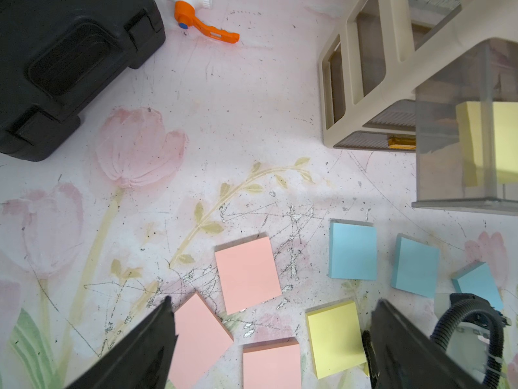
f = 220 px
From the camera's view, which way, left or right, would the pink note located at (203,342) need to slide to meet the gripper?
right
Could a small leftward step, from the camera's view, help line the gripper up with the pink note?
yes
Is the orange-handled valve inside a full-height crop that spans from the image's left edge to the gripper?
yes
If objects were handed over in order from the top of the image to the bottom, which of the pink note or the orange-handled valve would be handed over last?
the pink note
